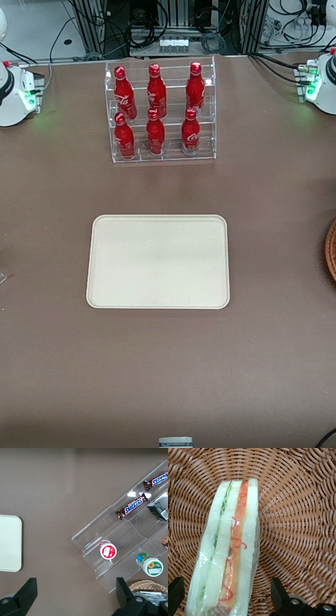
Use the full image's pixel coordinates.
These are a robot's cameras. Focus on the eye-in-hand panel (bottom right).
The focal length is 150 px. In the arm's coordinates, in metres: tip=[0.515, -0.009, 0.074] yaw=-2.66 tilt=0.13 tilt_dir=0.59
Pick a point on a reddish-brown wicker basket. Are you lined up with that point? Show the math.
Reddish-brown wicker basket: pixel (309, 526)
Going straight down, the gripper lands at: (228, 579)
Gap right in the picture ≈ 0.097 m
Gap up in the picture ≈ 0.052 m
Picture right, in the arm's axes = (cos(yaw), sin(yaw)) = (cos(-2.66), sin(-2.66)) = (-0.886, -0.463)
Picture up, in the arm's axes = (-sin(yaw), cos(yaw)) = (0.463, -0.886)
Move = gap right · picture right + gap up · picture up = 0.097 · (-0.886, -0.463) + 0.052 · (0.463, -0.886) = (-0.062, -0.091) m
Goal = tip + move = (0.515, -0.009) + (-0.062, -0.091) = (0.453, -0.100) m
Length of the move = √((-0.062)² + (-0.091)²) = 0.110 m
Lined up (within 0.02 m)? 0.110 ≥ 0.02, so no
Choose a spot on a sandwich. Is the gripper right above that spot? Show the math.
Sandwich: pixel (227, 552)
Going straight down, the gripper lands at: (228, 579)
Gap right in the picture ≈ 0.005 m
Gap up in the picture ≈ 0.039 m
Picture right, in the arm's axes = (cos(yaw), sin(yaw)) = (cos(-2.66), sin(-2.66)) = (-0.886, -0.463)
Picture up, in the arm's axes = (-sin(yaw), cos(yaw)) = (0.463, -0.886)
Move = gap right · picture right + gap up · picture up = 0.005 · (-0.886, -0.463) + 0.039 · (0.463, -0.886) = (0.014, -0.037) m
Goal = tip + move = (0.515, -0.009) + (0.014, -0.037) = (0.529, -0.046) m
Length of the move = √(0.014² + (-0.037)²) = 0.040 m
Lined up (within 0.02 m)? 0.040 ≥ 0.02, so no
